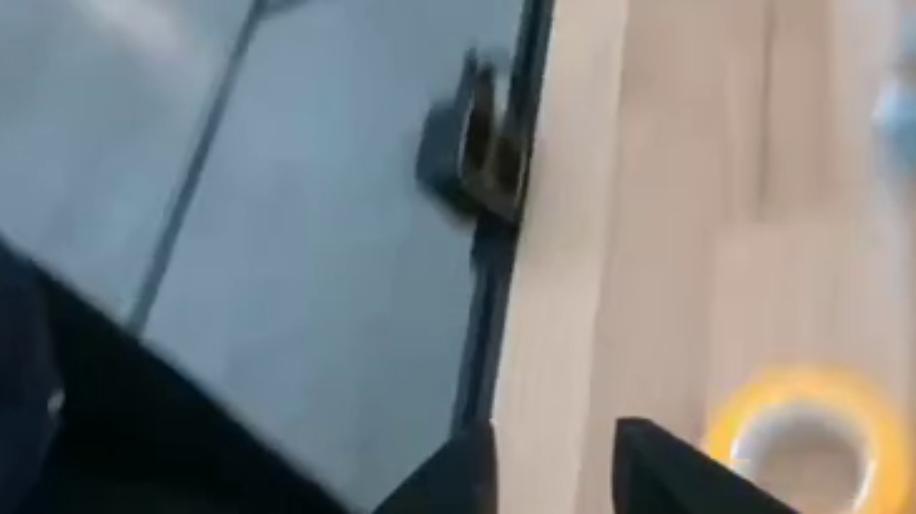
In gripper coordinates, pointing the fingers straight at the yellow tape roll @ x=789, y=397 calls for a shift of 89 millimetres to the right and 58 millimetres down.
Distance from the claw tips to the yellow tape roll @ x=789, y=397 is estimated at 170 millimetres.
